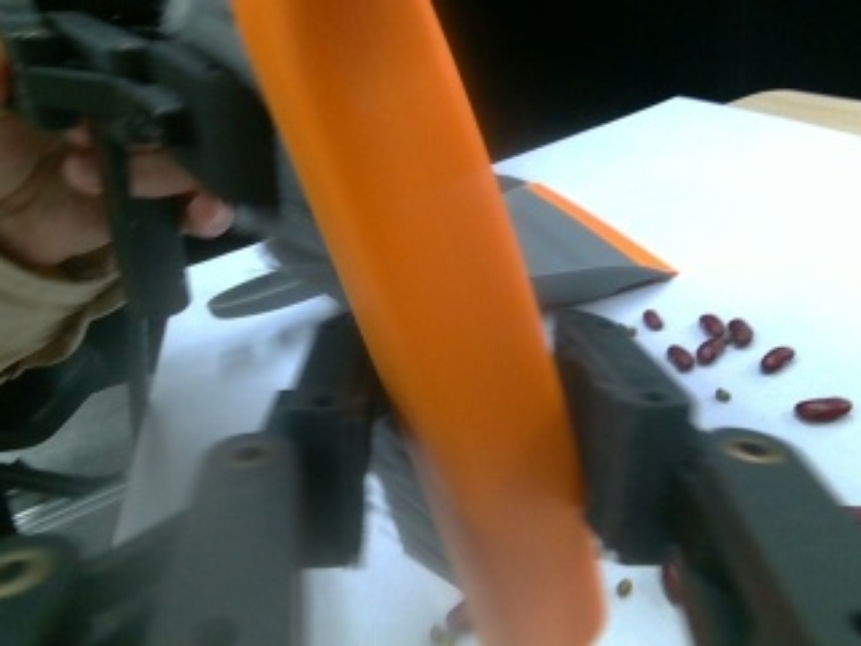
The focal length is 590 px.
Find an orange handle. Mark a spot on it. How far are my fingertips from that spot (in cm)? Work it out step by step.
Where the fingertips would meet: pixel (456, 355), depth ~ 11.2 cm
Orange handle: pixel (353, 68), depth ~ 7.1 cm
Ahead = object depth - fingertip depth = 7.1 - 11.2 = -4.1 cm
Right of the fingertips ~ -1.6 cm
Down from the fingertips ~ -3.7 cm
Distance = sqrt(ahead**2 + right**2 + down**2) = sqrt((-4.1)**2 + (-1.6)**2 + (-3.7)**2) = 5.7 cm
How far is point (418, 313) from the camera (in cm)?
7.9
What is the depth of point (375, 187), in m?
0.074
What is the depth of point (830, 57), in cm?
97.4
